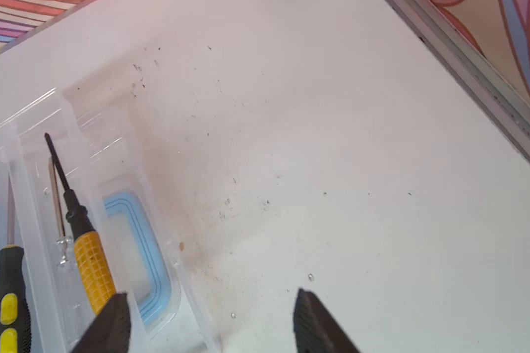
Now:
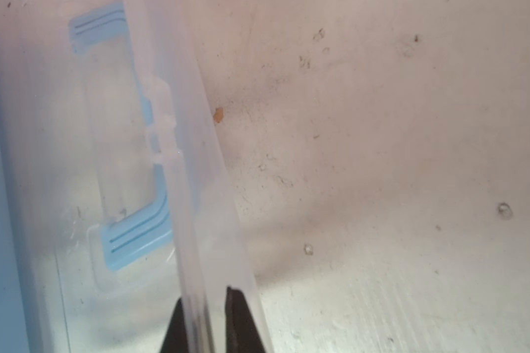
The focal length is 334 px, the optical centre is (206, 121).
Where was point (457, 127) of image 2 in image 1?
[288, 241]
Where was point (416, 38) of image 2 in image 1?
[267, 201]
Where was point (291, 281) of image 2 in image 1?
[226, 336]
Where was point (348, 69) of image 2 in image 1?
[242, 217]
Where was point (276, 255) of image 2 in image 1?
[217, 322]
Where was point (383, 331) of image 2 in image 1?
[272, 352]
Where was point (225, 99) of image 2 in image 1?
[184, 238]
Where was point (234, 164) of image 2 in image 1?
[191, 274]
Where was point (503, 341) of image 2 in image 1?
hidden
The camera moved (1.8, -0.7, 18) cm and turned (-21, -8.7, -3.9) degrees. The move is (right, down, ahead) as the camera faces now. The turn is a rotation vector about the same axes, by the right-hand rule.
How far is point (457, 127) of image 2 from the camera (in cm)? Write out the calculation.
In image 1: (288, 241)
Lens distortion: small, but non-square pixels can throw off triangulation
Depth: about 13.9 cm
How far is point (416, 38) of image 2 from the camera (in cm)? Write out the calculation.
In image 1: (267, 201)
Lens distortion: small
Corrected for the turn = (267, 201) rotated by (21, 8.7, 3.9) degrees = (318, 83)
Shift in x = 318 - 416 = -98 px
Pixels from centre = 318 - 206 = 112 px
Depth = (focal length * move right - pixels from centre * move ahead) / shift = (334 * 1.8 - 112 * 18) / (-98) = (601.2 - 2016) / (-98) = -1414.8 / (-98) = 14.4 cm
